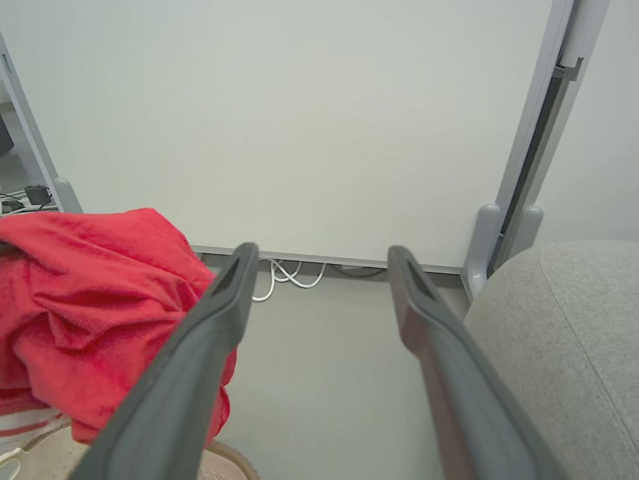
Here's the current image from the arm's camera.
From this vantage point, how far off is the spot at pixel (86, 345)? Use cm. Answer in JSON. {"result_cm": 15.9}
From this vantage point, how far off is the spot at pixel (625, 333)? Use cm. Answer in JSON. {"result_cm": 23.2}
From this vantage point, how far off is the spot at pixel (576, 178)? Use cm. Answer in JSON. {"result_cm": 57.4}
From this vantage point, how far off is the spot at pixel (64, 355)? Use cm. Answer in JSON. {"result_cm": 15.8}
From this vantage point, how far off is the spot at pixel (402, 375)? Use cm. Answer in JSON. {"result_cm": 59.7}
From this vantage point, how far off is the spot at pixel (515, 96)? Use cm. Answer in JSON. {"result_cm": 51.8}
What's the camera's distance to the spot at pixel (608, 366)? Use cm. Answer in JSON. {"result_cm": 22.0}
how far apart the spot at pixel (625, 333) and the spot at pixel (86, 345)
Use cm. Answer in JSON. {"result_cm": 35.5}
